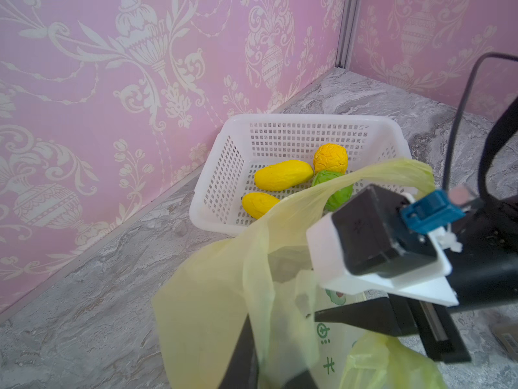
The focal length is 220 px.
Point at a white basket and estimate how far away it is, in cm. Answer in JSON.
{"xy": [261, 139], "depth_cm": 49.0}
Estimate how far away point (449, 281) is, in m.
0.137
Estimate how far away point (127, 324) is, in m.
0.367
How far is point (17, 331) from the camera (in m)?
0.380
